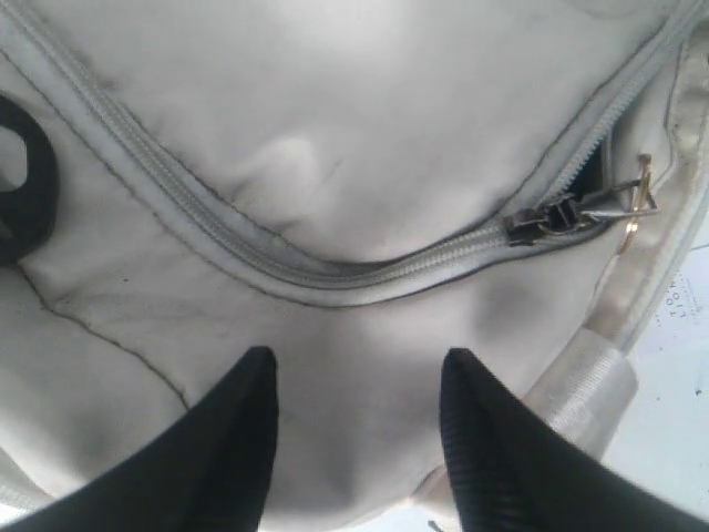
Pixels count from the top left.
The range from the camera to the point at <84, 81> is 143 millimetres.
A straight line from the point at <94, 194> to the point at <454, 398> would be 102 millimetres long.
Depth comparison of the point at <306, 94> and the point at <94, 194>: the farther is the point at <306, 94>.
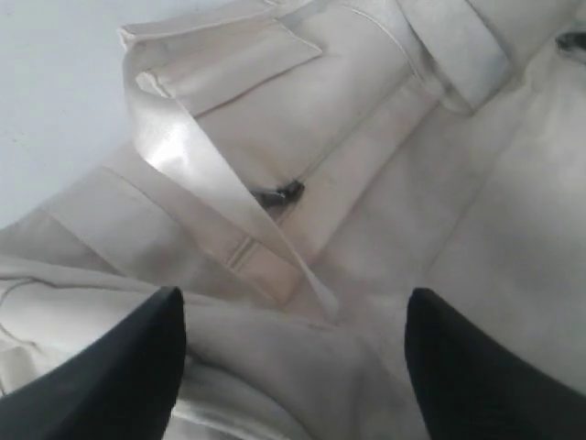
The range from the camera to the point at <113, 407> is 74 millimetres.
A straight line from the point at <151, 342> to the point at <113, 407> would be 18 millimetres long.
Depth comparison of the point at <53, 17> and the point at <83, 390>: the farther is the point at <53, 17>.
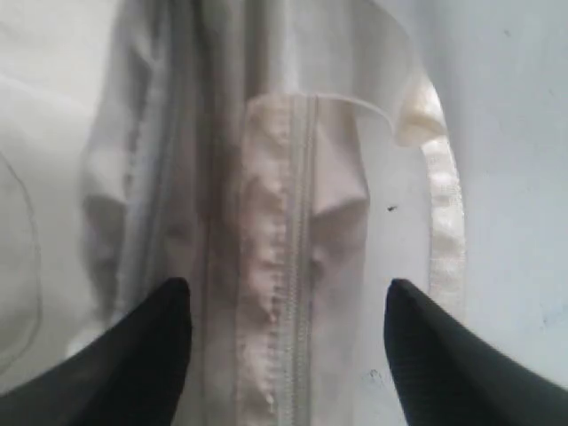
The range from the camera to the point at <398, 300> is 107 millimetres.
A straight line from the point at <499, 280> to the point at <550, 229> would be 39 millimetres long.
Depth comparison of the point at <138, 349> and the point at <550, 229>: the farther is the point at <550, 229>.
